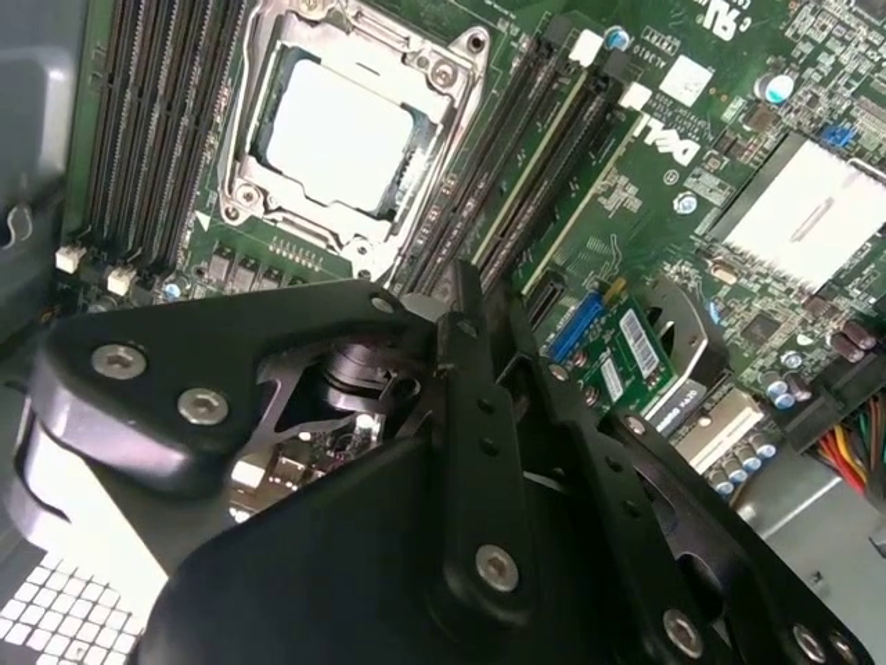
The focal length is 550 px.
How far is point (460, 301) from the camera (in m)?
0.141
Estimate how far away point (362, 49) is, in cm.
17.5
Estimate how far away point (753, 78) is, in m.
0.178
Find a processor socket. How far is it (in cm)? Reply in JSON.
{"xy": [355, 110], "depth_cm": 18.4}
